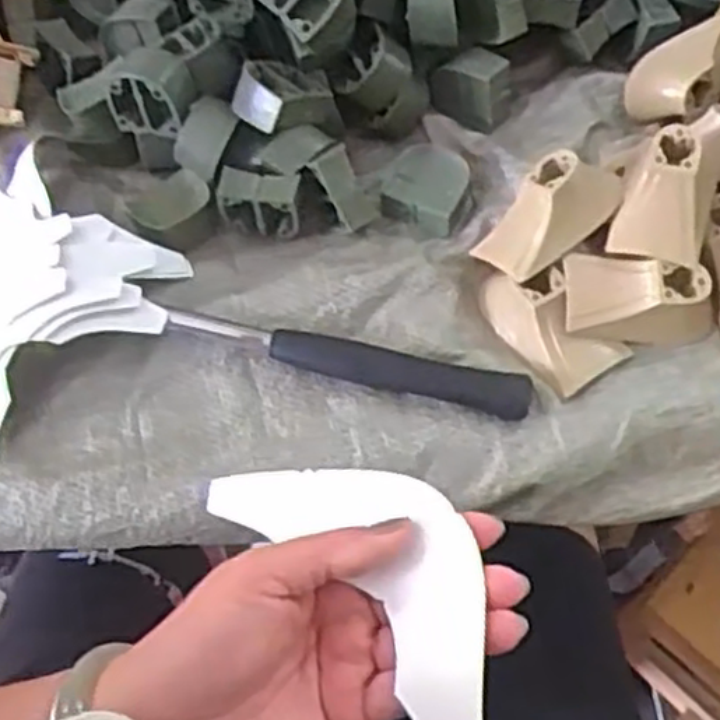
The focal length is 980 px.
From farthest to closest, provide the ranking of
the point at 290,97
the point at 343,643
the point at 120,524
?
1. the point at 290,97
2. the point at 120,524
3. the point at 343,643

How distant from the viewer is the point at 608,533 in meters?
1.160

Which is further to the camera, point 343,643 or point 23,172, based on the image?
point 23,172

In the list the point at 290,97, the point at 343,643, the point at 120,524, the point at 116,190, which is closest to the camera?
the point at 343,643

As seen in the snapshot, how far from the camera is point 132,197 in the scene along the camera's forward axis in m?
0.583

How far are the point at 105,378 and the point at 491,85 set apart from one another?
27.7cm

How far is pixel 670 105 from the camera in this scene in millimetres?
572

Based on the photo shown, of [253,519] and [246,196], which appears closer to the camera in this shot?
[253,519]

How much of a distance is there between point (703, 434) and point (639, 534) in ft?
2.366

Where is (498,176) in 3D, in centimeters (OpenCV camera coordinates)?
(8.0, -10.6, 56.1)

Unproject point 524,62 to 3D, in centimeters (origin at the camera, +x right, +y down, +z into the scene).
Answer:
(10.4, -18.8, 61.2)

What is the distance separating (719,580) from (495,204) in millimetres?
353

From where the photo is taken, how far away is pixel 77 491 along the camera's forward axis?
0.486 m

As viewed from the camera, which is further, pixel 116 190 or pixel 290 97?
pixel 116 190

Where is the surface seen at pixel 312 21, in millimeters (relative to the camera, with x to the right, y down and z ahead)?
(-26, -183, 525)

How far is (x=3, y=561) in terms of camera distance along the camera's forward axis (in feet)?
2.202

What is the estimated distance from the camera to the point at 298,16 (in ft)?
1.722

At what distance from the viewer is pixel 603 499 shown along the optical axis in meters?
0.495

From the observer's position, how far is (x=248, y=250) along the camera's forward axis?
1.841 feet

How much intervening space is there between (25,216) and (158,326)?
0.111 m

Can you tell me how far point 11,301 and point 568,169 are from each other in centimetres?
29.9

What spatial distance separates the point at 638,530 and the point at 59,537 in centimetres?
85.1

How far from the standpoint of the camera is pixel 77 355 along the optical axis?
513 mm
